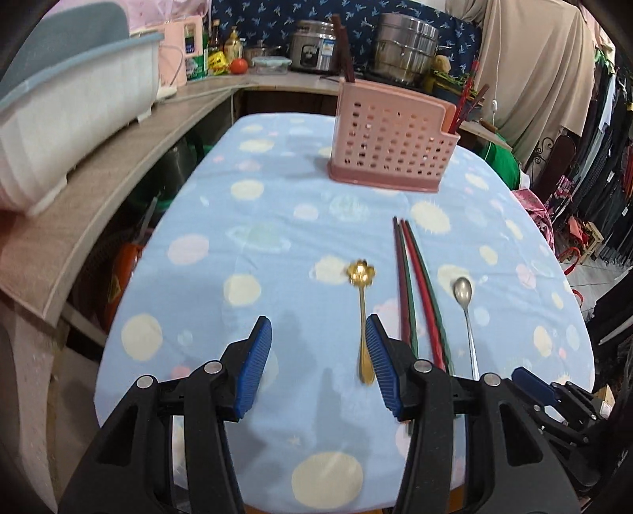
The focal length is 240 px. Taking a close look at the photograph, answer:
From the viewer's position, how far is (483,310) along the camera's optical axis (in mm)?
225

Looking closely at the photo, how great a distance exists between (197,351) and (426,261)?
25.2 centimetres

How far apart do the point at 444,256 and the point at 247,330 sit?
0.237 meters

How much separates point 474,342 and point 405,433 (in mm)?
118

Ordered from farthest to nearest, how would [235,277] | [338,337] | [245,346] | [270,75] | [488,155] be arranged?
[488,155]
[270,75]
[235,277]
[338,337]
[245,346]

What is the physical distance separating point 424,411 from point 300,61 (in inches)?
43.72

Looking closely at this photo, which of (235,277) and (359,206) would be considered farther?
(359,206)

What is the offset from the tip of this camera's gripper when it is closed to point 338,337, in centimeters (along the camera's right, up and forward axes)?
(1.9, -3.3, 6.6)

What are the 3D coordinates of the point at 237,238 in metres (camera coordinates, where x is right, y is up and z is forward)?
(-0.086, 0.020, 0.254)

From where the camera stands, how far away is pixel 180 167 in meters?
0.546

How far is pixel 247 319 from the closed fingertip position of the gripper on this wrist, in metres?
0.092

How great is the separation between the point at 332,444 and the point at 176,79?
865mm

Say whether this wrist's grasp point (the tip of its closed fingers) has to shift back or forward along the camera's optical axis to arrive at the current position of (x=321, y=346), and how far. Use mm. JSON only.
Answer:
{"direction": "forward", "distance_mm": 60}

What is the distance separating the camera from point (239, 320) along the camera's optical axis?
0.642 ft

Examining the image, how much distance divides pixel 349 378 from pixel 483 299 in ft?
0.612

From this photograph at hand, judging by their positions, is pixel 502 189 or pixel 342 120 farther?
pixel 502 189

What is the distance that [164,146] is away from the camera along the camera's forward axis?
0.271 meters

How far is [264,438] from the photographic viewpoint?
13.7 cm

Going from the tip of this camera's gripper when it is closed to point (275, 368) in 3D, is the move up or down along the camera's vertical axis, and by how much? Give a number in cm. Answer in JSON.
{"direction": "down", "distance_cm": 5.3}

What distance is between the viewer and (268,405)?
155 millimetres

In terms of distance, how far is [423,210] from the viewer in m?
0.322

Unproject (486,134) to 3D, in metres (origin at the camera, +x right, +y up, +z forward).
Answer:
(0.677, 0.490, 0.709)

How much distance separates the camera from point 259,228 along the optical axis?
0.266 m

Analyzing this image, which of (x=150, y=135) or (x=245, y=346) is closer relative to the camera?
(x=245, y=346)

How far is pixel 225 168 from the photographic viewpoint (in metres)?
0.339

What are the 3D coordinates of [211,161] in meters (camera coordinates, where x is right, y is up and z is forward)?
(-0.174, 0.157, 0.353)

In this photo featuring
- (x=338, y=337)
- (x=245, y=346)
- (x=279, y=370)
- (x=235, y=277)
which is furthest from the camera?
(x=235, y=277)
